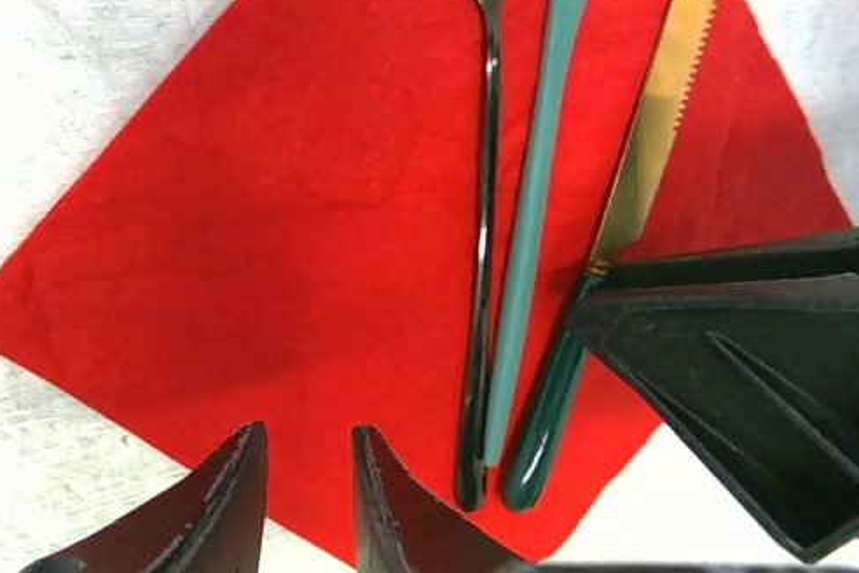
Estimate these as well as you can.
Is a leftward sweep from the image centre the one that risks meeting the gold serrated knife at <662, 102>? No
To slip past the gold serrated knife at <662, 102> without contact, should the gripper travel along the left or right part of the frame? Left
